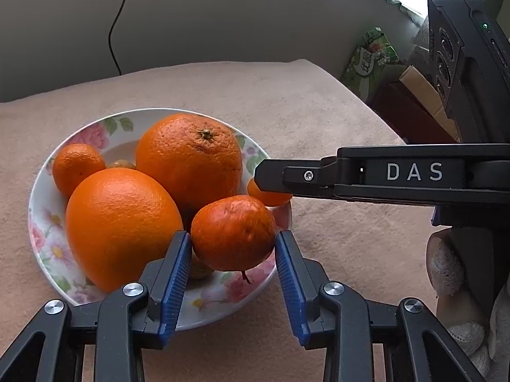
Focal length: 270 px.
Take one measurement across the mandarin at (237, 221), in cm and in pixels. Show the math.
Actual size: about 3.6 cm
Endpoints: (219, 271), (248, 194)
Size in pixels = sqrt((248 - 219)^2 + (271 - 194)^2) = 82 px
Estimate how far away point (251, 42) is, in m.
0.543
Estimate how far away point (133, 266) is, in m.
0.111
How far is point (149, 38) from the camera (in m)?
0.420
